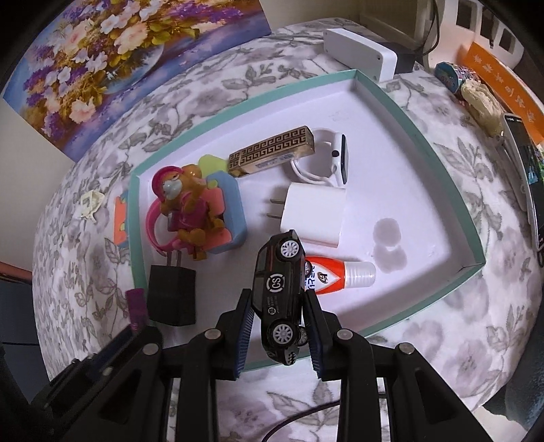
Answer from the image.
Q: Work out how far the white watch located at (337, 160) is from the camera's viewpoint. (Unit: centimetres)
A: 13.7 cm.
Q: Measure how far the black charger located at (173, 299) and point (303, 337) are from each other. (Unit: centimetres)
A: 10.9 cm.
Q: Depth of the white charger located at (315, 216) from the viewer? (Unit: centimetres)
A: 14.0 cm.
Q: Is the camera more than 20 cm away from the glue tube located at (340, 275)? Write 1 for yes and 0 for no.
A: 0
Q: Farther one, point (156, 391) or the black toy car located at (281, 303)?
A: The black toy car located at (281, 303).
